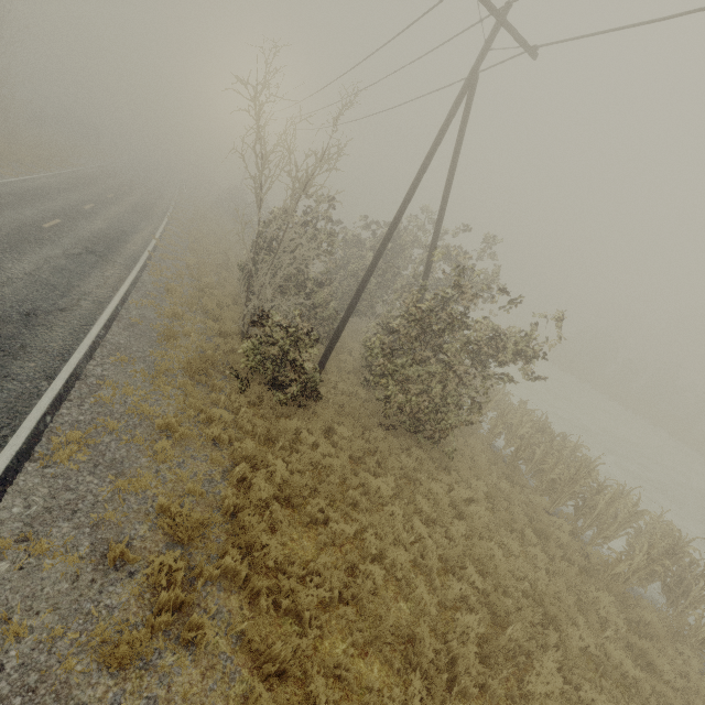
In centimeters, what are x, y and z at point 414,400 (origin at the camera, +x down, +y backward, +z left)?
(132, -968, -171)

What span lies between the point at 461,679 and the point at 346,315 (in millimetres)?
9528

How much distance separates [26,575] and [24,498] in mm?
1274

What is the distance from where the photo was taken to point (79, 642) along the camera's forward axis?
4152 millimetres

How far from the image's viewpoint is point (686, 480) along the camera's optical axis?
2236 cm

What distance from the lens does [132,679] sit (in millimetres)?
4105

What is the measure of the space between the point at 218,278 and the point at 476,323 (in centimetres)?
1500

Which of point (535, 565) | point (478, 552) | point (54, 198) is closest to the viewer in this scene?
point (478, 552)

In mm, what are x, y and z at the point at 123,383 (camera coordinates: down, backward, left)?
(760, -8531, 5532)

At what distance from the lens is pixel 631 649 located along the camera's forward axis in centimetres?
773

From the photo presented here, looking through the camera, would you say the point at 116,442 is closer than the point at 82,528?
No

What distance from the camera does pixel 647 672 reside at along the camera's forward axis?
24.3ft

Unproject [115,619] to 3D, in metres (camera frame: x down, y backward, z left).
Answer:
(3.39, -4.47, 3.01)

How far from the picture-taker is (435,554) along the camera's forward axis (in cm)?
761

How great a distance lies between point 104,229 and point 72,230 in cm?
214

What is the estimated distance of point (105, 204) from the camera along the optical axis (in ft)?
72.5

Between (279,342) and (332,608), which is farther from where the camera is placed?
(279,342)

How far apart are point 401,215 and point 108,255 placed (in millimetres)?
12448

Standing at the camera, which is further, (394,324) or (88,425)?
(394,324)

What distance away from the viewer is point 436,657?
581 centimetres

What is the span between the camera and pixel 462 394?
35.0ft

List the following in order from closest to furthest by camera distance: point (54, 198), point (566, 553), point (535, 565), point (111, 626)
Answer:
1. point (111, 626)
2. point (535, 565)
3. point (566, 553)
4. point (54, 198)
